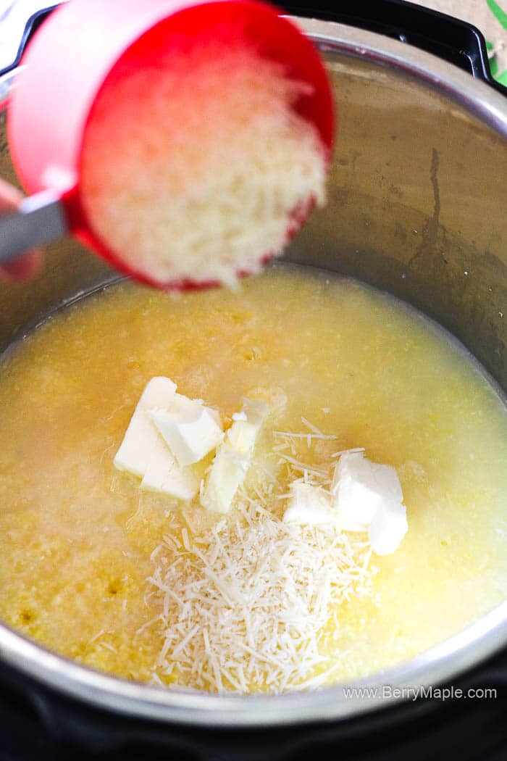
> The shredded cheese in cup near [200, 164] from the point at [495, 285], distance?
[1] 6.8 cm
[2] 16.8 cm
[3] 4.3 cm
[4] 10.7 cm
2
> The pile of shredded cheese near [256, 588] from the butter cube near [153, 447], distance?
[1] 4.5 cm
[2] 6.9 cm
2
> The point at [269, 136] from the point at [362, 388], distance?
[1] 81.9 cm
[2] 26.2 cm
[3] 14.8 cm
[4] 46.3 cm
3
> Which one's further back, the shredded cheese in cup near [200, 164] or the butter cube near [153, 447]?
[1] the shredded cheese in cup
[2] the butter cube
2
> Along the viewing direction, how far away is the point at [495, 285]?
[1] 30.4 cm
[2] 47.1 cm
2
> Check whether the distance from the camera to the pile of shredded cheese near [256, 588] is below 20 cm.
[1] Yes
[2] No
2
